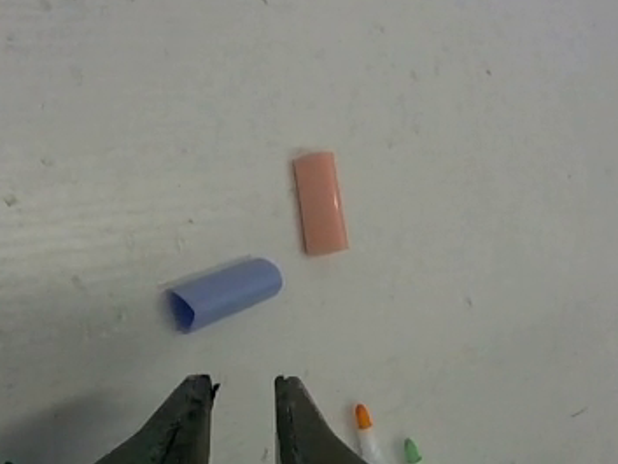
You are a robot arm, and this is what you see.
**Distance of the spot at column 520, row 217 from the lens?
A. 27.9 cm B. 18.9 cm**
A

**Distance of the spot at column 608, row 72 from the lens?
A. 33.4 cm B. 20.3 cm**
A

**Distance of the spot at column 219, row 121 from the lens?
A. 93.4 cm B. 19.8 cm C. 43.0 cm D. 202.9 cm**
B

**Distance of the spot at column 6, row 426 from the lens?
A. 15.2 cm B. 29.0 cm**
A

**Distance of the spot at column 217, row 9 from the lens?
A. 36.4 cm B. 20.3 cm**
B

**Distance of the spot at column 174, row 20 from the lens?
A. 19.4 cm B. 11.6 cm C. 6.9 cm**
A

